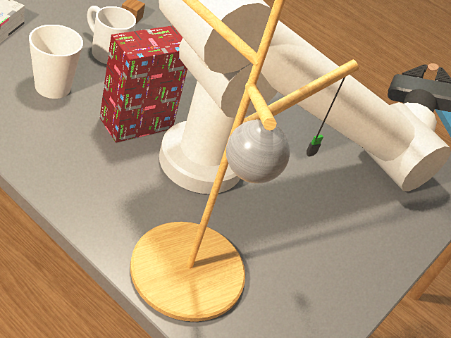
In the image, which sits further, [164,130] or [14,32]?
[14,32]

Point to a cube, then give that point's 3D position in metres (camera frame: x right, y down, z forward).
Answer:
(134, 8), at (-0.170, -0.301, 1.230)

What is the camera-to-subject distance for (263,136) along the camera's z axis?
55.7 centimetres

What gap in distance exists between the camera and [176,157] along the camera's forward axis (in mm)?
980

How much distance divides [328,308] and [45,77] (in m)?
0.551

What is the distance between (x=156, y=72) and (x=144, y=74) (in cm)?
1.8

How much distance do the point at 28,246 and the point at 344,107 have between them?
106.3 cm

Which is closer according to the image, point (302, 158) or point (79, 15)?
point (302, 158)

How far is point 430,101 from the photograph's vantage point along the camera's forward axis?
114.4cm

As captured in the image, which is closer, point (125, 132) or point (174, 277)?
point (174, 277)

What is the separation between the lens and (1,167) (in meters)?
0.931

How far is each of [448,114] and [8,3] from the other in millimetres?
1164

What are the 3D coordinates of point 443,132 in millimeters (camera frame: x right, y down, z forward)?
(829, -138, 2491)

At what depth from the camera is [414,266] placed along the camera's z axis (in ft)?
3.248

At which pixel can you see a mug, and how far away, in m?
(105, 32), 1.104 m

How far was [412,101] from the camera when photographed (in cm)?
113.9

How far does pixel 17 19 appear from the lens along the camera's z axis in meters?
1.139

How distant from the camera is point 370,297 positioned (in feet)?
3.046

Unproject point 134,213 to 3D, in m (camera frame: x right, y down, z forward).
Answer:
(-0.130, 0.063, 0.932)
